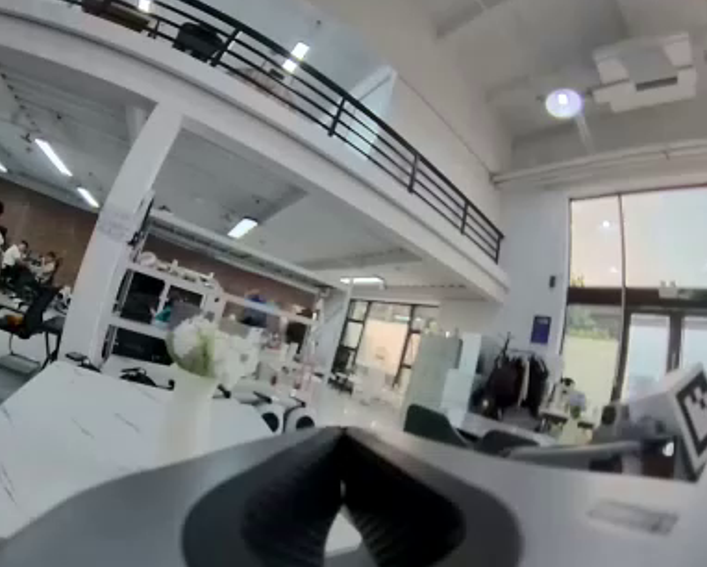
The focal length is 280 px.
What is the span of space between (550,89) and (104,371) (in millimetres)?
7003

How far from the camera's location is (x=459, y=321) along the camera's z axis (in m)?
5.26

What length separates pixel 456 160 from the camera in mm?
4479

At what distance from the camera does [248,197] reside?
3.69m

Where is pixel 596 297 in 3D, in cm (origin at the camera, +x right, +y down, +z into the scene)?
(388.6, 19.3, 370.3)

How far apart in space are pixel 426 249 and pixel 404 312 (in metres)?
3.27

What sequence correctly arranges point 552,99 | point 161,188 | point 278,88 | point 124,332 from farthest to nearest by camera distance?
point 161,188 > point 552,99 > point 278,88 > point 124,332

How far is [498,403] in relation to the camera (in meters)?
3.76

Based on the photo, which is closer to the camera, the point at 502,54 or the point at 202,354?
the point at 202,354

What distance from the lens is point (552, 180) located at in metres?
4.50

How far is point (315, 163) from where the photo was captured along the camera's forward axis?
2.50 meters

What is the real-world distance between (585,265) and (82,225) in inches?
397.19

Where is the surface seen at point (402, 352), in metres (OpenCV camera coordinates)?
(1.114, 1.561, 6.149)

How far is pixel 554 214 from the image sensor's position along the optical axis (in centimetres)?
451.0

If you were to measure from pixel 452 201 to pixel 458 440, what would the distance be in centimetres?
361.1

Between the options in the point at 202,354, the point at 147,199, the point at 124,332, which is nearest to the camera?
the point at 202,354

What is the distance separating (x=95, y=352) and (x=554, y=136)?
747.1cm

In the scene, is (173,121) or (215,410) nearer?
(215,410)

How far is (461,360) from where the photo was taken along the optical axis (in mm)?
4661

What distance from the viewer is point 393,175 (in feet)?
11.33

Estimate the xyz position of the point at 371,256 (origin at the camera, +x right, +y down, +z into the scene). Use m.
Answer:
(0.339, -0.519, 5.344)

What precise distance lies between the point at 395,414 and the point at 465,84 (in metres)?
6.52
